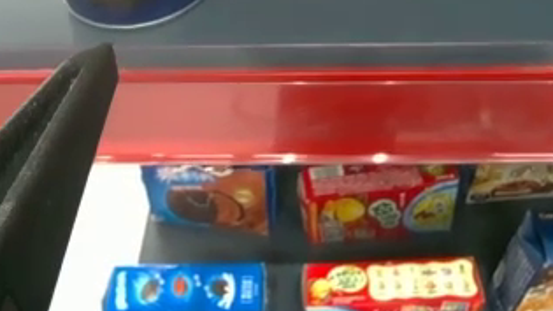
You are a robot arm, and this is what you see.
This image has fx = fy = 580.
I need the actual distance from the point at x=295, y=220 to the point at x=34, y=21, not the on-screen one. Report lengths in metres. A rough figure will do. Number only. 0.43
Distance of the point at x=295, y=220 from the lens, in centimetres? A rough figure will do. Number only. 61
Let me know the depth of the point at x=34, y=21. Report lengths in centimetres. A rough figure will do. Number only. 22
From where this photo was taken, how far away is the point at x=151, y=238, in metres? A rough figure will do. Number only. 0.62
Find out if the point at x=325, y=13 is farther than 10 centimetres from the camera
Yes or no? Yes
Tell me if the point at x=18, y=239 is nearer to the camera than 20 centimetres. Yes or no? Yes
